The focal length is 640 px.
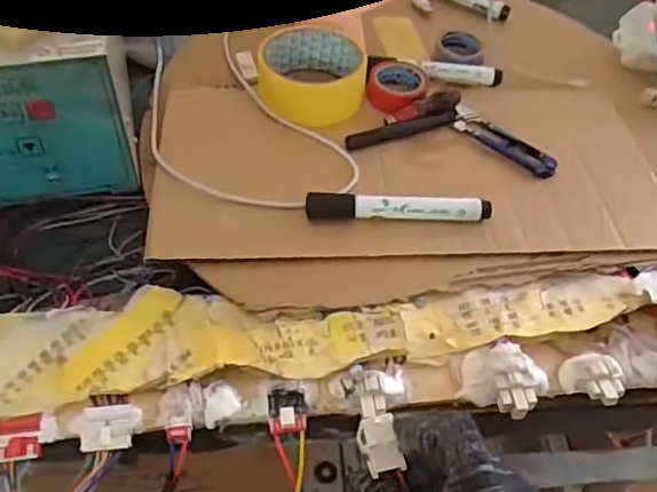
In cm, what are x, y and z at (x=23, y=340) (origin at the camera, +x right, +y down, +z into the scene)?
(-18.6, 5.8, 39.2)

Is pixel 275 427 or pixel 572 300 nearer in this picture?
pixel 275 427

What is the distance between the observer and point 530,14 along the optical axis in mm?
650

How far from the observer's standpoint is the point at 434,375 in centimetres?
39.7

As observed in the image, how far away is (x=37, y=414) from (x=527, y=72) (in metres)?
0.490

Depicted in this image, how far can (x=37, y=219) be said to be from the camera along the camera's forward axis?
473 millimetres

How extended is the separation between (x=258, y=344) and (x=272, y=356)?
1.2 centimetres

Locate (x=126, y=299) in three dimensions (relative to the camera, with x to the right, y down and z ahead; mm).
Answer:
(-132, 35, 420)

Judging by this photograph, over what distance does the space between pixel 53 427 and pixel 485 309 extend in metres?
0.272

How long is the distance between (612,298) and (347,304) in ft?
0.578

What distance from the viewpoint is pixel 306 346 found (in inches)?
15.76

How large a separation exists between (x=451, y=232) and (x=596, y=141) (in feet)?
0.584

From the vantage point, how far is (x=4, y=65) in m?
0.393

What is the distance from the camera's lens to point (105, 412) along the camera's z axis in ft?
1.210

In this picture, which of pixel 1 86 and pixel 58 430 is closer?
pixel 58 430

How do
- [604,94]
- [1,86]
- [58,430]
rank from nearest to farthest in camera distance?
[58,430]
[1,86]
[604,94]

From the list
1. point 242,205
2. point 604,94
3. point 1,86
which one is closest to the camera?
point 1,86

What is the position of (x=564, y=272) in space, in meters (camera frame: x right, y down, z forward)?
(0.162, 0.018, 0.442)

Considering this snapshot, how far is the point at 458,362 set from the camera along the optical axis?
1.316 feet

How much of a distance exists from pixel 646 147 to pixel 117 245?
428 millimetres

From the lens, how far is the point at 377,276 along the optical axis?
0.432 meters

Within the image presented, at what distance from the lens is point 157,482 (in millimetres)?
864

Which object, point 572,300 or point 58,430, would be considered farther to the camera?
point 572,300
